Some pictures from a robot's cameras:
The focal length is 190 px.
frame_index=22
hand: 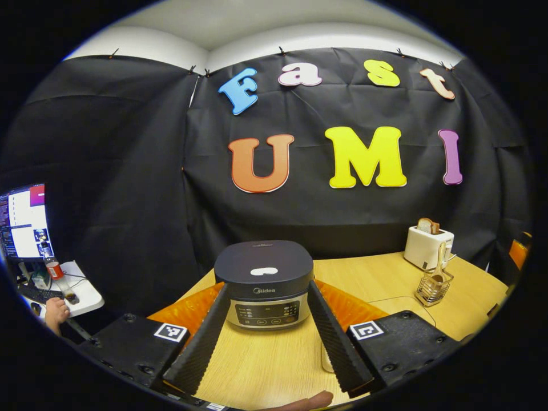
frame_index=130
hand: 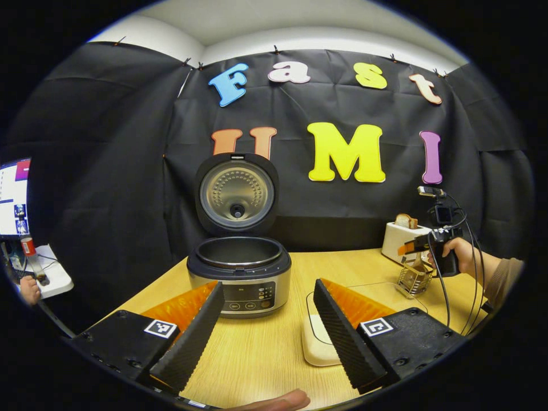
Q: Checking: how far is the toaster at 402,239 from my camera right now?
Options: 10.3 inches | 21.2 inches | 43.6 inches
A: 21.2 inches
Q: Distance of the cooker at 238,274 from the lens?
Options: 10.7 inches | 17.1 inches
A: 10.7 inches
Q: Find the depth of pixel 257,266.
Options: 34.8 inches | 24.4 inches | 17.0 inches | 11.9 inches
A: 11.9 inches
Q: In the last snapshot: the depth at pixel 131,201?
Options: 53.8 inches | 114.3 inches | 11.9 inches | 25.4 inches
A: 25.4 inches
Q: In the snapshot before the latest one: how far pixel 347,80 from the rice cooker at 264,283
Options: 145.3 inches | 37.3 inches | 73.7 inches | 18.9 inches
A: 37.3 inches
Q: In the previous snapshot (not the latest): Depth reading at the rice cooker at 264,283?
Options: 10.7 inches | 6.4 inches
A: 10.7 inches
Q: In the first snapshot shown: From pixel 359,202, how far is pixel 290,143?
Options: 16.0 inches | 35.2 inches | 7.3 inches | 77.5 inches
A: 16.0 inches
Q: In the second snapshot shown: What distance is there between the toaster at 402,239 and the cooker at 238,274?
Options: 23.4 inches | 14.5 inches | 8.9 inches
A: 23.4 inches
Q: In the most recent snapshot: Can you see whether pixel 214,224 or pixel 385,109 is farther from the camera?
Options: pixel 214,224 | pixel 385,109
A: pixel 385,109
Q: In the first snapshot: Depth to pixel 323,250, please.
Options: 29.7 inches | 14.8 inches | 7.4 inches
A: 29.7 inches
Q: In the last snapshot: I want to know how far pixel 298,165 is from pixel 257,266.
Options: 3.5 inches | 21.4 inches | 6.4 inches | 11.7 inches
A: 21.4 inches
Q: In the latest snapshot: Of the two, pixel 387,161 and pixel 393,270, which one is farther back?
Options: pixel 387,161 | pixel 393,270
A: pixel 387,161
